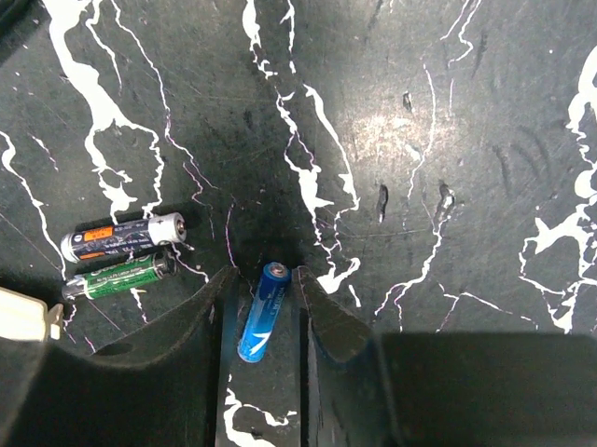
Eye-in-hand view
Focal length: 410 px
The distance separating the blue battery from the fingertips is 16 millimetres.
